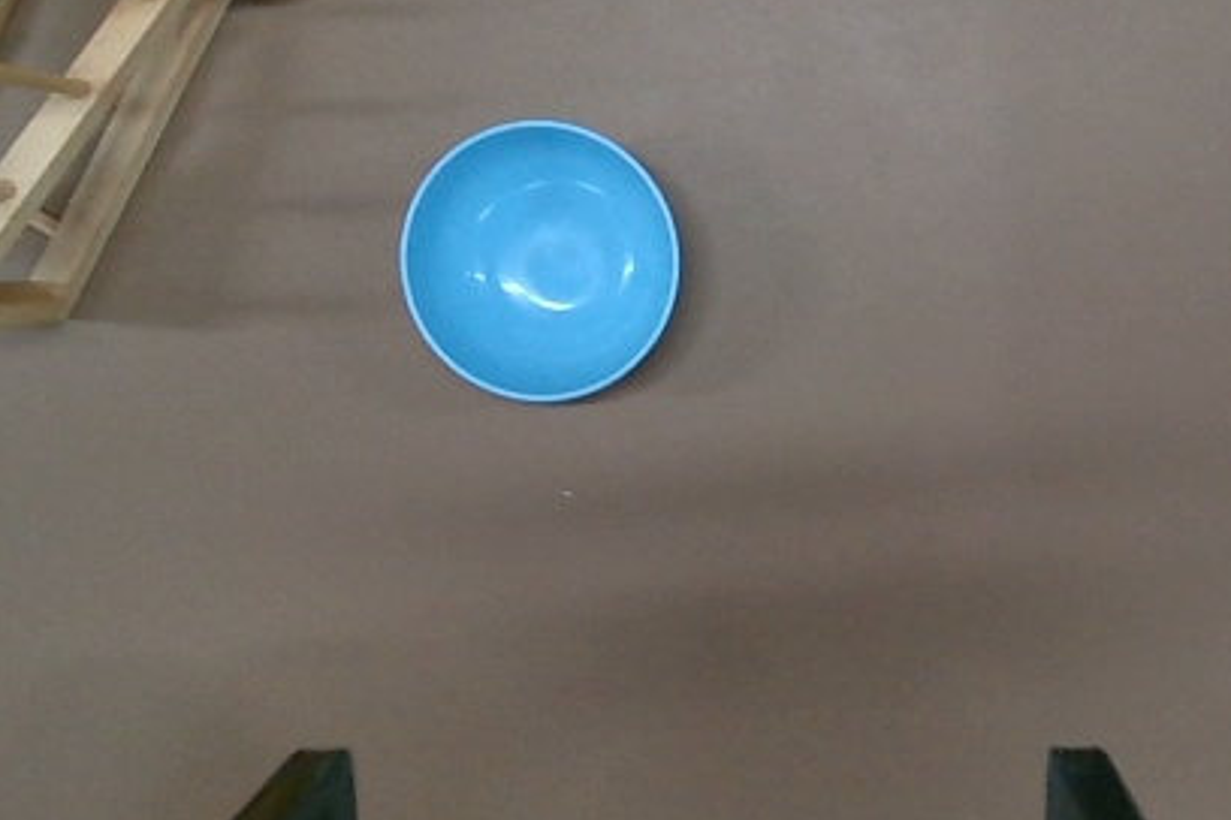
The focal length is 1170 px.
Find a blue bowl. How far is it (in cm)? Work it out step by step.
Pixel: (538, 242)
Opposite edges: (540, 122), (540, 402)
Span in pixels = 402 - 122 = 280 px
Real span ~ 13.9 cm
Depth = focal length * real span / span in pixels = 1170 * 13.9 / 280 = 58.1 cm
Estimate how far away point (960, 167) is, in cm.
59.8
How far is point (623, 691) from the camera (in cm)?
62.5
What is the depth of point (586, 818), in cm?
63.1
